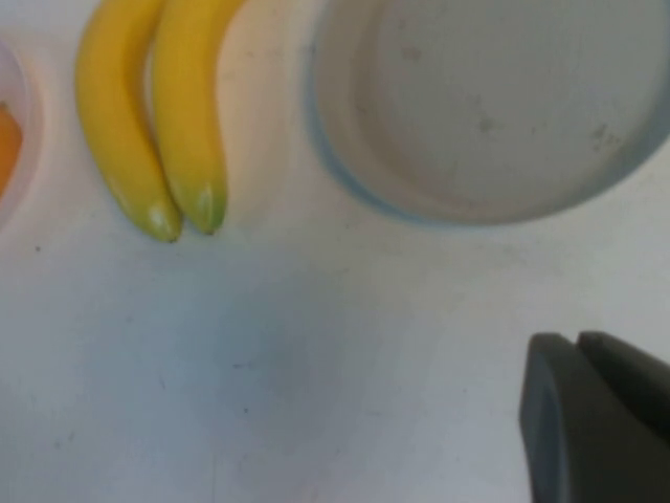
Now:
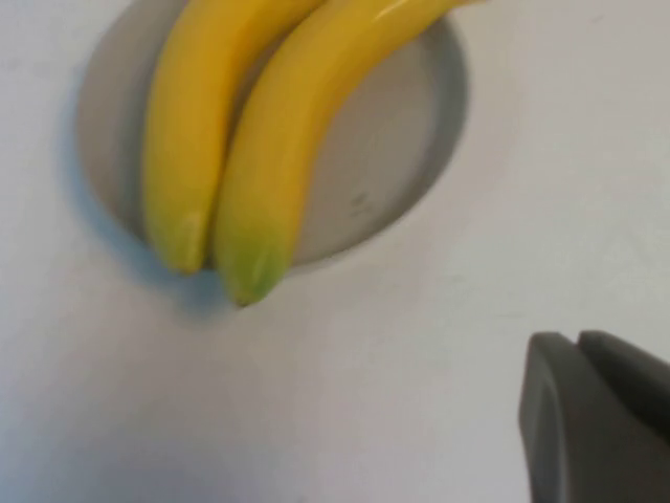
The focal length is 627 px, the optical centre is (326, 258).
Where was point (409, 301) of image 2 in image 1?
[652, 221]
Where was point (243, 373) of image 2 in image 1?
[491, 302]
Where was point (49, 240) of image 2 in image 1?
[309, 197]
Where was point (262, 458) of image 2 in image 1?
[517, 374]
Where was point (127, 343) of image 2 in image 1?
[387, 281]
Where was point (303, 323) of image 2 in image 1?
[542, 253]
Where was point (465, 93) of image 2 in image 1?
out of view
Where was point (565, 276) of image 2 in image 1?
out of view
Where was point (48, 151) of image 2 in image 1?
[292, 115]
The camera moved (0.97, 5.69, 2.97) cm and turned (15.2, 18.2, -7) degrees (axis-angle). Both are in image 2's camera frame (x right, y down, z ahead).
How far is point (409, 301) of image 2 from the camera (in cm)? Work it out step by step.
Same point in image 1: (652, 221)
Lens distortion: small
With the camera's turn undone = (652, 221) rotated by (-15.2, -18.2, 7) degrees = (425, 411)
Disparity in y = 411 − 301 = 110 px
Pixels from centre = 411 − 258 = 153 px
Depth = (focal length × move down − pixels from centre × move ahead) / disparity = (627 × 5.69 − 153 × 2.97) / 110 = (3567.63 − 454.41) / 110 = 3113.22 / 110 = 28.3 cm
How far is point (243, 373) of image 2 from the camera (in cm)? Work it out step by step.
Same point in image 1: (491, 302)
Lens distortion: small
With the camera's turn undone = (491, 302) rotated by (-15.2, -18.2, 7) degrees = (274, 482)
Disparity in y = 482 − 373 = 109 px
Pixels from centre = 482 − 258 = 224 px
Depth = (focal length × move down − pixels from centre × move ahead) / disparity = (627 × 5.69 − 224 × 2.97) / 109 = (3567.63 − 665.28) / 109 = 2902.35 / 109 = 26.6 cm
